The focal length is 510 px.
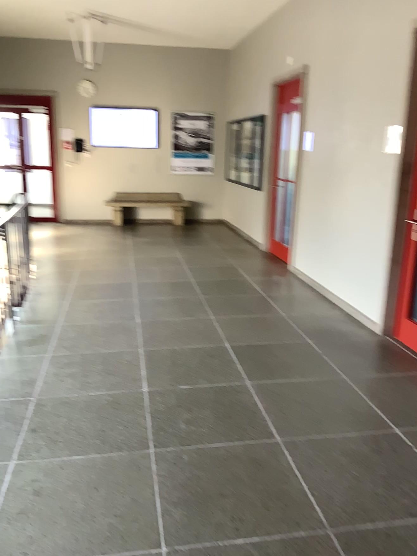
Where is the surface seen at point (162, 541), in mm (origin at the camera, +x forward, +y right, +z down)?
(2016, -183, 1048)

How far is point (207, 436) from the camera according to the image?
9.03ft

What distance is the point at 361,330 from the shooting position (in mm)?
4424

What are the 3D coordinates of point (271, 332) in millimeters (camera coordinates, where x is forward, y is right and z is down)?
(4335, 539, 468)

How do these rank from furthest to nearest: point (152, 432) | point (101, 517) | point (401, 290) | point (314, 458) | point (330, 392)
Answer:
point (401, 290) → point (330, 392) → point (152, 432) → point (314, 458) → point (101, 517)

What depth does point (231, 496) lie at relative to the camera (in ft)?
7.50

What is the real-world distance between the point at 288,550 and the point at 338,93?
4254 mm

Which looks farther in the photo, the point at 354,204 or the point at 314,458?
the point at 354,204

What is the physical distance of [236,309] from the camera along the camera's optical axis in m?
4.92

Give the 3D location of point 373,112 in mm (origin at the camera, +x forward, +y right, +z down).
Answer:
(4388, 1427, -1433)

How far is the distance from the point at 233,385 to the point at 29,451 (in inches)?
52.8

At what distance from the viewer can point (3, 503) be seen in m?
2.22

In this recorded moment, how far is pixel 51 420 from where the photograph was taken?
288 centimetres

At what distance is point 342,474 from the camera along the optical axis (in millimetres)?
2460

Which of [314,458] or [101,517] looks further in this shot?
[314,458]

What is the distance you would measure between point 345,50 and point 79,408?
4.03 meters

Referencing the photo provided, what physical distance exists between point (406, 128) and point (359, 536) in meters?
2.99

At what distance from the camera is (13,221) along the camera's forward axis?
4346mm

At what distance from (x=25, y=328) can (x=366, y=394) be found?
2790 millimetres

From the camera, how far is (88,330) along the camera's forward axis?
4.27m

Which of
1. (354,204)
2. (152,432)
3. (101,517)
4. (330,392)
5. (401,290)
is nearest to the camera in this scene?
(101,517)

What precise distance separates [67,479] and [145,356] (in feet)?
4.78

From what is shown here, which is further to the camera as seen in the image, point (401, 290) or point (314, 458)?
point (401, 290)
